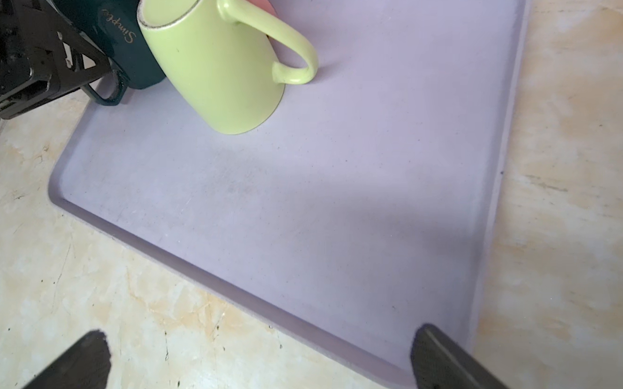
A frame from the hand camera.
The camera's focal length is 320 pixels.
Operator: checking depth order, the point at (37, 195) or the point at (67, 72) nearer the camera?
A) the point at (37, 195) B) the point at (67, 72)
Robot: B
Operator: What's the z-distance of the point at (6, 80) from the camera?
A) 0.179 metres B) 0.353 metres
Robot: A
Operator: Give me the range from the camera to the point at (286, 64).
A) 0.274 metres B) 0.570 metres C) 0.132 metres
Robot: A
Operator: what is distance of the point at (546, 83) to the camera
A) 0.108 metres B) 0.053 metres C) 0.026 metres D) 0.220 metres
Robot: D
